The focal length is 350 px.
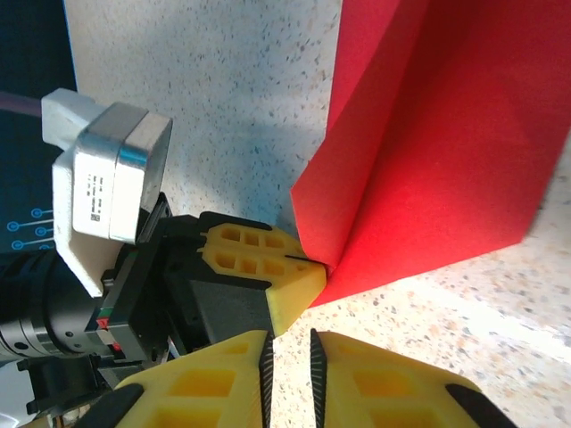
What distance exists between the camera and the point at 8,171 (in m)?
0.603

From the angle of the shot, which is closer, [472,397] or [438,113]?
[472,397]

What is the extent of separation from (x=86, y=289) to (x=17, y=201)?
62.2cm

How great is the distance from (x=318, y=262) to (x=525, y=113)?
10.7cm

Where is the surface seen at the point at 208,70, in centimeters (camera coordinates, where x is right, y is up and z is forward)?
(-5.6, 10.4, 24.6)

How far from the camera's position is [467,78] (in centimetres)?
11.6

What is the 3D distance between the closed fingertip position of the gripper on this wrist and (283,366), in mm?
162

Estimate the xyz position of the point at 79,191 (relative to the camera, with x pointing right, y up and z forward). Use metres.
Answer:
(-0.070, 0.009, 0.116)

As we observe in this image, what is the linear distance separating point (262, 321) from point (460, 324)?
0.083 metres

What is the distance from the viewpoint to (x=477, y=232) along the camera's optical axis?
123mm

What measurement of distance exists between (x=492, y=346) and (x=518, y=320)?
0.60 inches

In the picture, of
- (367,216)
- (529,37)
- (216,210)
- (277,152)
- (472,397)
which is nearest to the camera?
(472,397)

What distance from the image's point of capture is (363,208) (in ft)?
0.518

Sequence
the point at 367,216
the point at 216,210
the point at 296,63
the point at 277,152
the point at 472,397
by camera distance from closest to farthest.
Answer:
the point at 472,397 → the point at 367,216 → the point at 296,63 → the point at 277,152 → the point at 216,210

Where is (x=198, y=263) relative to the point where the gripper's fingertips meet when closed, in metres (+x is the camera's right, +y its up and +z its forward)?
(-0.041, 0.014, 0.064)

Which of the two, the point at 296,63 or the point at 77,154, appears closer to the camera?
the point at 77,154

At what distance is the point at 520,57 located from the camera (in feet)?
0.339

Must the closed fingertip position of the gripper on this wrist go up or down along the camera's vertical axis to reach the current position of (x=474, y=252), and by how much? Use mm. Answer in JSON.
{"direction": "up", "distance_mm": 22}

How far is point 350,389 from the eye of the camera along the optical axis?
0.061 meters

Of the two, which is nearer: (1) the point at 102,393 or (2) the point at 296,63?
(2) the point at 296,63

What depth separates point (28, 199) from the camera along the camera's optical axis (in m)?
0.630

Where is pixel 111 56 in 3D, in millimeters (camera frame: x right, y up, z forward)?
(-209, 192, 412)

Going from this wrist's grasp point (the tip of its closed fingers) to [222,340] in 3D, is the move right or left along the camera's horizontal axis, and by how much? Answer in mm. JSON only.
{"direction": "left", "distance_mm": 32}

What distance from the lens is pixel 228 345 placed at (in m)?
0.079

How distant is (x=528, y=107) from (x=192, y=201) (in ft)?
0.839

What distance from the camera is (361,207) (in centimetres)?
15.9

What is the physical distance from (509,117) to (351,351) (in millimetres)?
89
